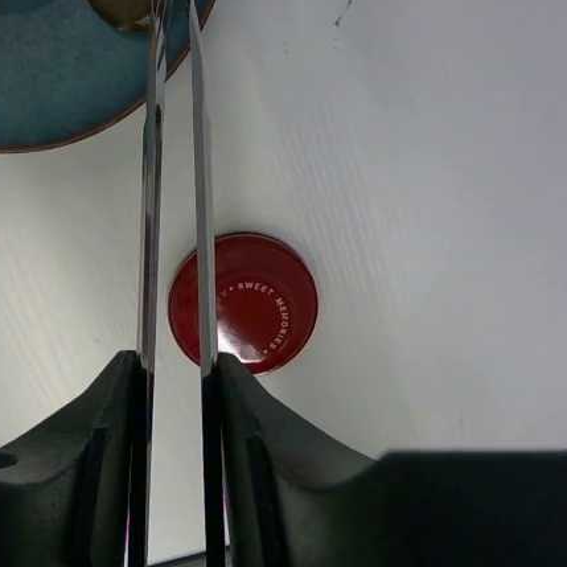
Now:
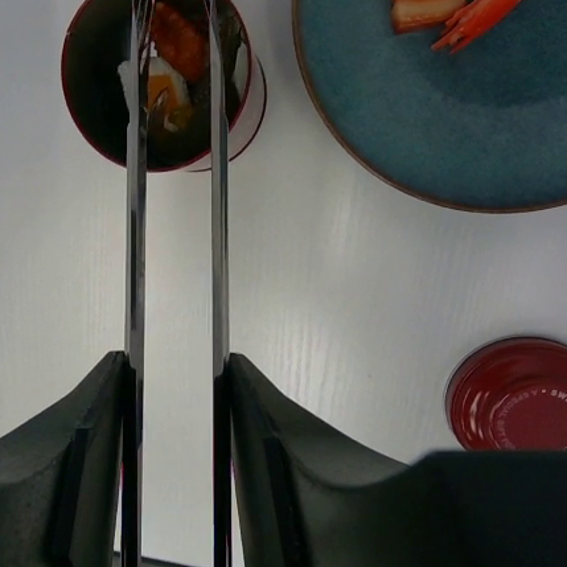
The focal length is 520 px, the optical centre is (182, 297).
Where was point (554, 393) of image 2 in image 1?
[244, 285]
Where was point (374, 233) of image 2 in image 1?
[20, 200]
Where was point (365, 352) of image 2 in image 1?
[79, 320]
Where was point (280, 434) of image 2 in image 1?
on the gripper
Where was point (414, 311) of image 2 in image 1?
[99, 260]
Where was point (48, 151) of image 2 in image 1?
out of view
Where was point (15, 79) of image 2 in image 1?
out of view
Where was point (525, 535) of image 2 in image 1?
on the gripper
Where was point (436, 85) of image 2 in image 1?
out of view
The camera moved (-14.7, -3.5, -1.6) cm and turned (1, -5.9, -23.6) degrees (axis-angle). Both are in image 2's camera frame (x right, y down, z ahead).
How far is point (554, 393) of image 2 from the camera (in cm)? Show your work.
Match in image 1: (244, 285)
Lens distortion: too large to triangulate
Depth ≈ 28.2 cm
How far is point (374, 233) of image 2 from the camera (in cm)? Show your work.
Match in image 1: (20, 200)
Lens distortion: small
Corrected for the turn = (20, 200) rotated by (-1, 5.9, 23.6) degrees = (125, 167)
Disparity in x = 125 - 374 = -249 px
Pixels from centre = 125 - 182 = -57 px
Depth = (focal length · move right - pixels from centre · move ahead) / disparity = (520 · (-14.7) - (-57) · (-1.6)) / (-249) = (-7644 - 91.2) / (-249) = -7735.2 / (-249) = 31.1 cm
